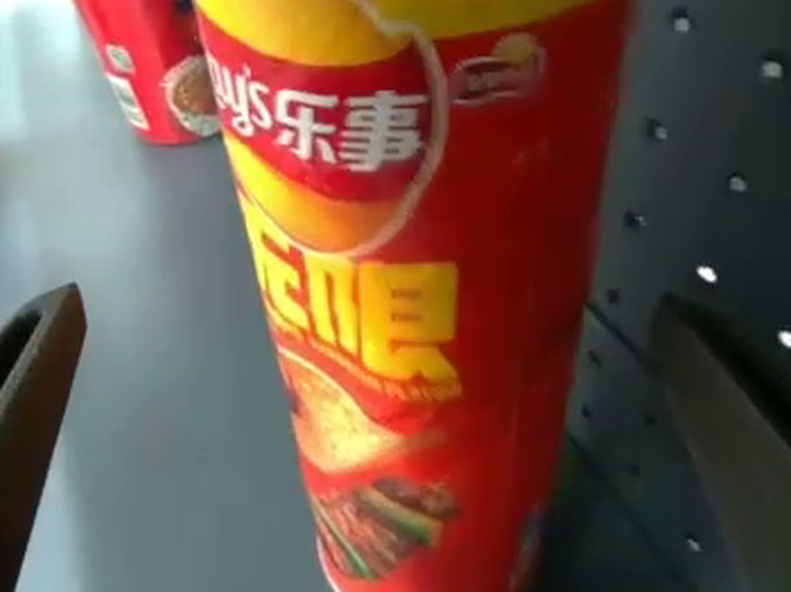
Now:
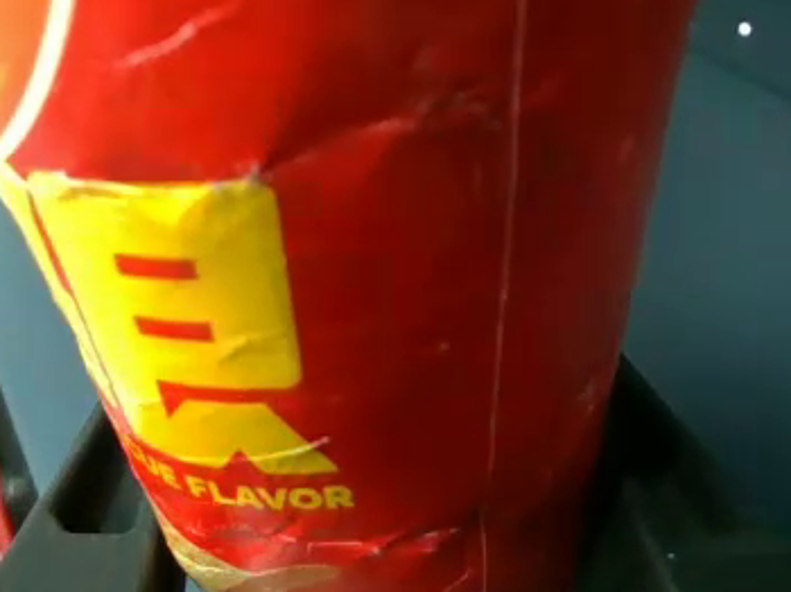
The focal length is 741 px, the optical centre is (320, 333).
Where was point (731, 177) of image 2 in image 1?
hidden
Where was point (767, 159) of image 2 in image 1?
hidden
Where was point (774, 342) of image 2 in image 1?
hidden
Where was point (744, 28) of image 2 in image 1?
hidden
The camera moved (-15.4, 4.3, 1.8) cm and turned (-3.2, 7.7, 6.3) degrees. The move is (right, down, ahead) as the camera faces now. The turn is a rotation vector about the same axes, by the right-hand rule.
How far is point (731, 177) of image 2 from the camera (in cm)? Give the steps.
In image 1: hidden, so can't triangulate
Depth ≈ 27.1 cm
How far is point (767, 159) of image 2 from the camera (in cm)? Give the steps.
In image 1: hidden, so can't triangulate
Depth ≈ 27.1 cm
